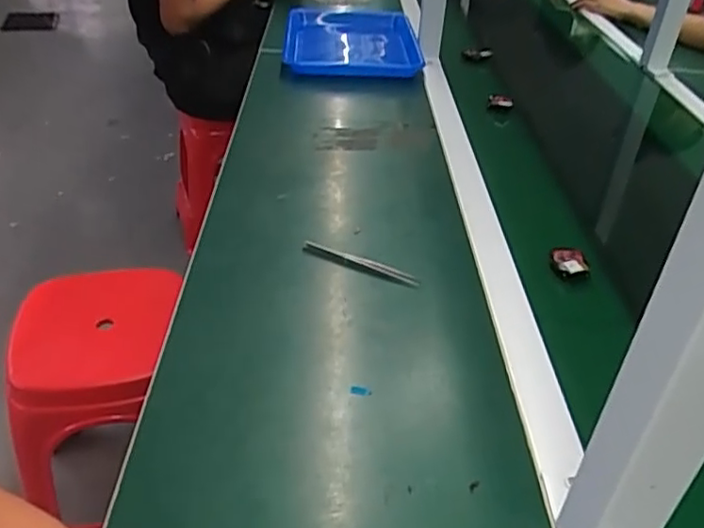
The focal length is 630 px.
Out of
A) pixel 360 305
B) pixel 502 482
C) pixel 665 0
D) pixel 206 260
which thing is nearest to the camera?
pixel 502 482

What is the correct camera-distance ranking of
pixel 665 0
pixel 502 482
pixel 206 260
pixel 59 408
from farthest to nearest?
pixel 665 0, pixel 59 408, pixel 206 260, pixel 502 482

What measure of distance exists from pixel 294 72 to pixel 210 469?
0.75 meters

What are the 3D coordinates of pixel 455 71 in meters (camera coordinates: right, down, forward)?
(0.191, -0.354, 1.157)

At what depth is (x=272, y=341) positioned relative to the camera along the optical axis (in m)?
0.56

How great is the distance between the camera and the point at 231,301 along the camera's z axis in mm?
610

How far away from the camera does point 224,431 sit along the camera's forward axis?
48.1 centimetres

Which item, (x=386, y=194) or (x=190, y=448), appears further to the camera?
(x=386, y=194)

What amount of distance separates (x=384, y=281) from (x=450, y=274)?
2.60 inches

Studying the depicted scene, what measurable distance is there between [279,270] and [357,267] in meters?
0.08

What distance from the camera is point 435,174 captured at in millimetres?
783

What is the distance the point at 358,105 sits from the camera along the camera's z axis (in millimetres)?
985

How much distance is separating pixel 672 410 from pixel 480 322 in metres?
0.27

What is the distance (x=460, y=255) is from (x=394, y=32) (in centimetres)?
82.7

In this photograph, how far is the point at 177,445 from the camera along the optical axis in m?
0.47

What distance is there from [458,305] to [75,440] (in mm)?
1017

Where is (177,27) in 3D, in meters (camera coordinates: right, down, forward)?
(-0.402, -0.545, 1.465)

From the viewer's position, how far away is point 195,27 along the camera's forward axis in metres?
1.42

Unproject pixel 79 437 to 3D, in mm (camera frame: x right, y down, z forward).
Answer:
(-559, 357, 1304)

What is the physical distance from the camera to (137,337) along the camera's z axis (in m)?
0.96

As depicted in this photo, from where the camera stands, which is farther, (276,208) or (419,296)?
(276,208)

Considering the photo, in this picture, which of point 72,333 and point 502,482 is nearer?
point 502,482

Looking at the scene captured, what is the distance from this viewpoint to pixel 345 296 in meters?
0.61
